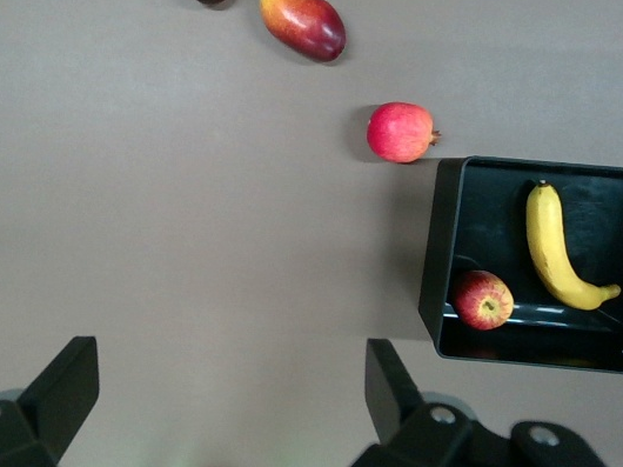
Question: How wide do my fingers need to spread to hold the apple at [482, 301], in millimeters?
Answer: ~70 mm

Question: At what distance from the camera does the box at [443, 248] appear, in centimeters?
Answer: ~55 cm

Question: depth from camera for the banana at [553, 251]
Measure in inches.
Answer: ~22 in

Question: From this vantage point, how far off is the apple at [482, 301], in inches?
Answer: ~22 in

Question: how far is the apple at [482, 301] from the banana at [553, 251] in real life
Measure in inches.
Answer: ~4 in

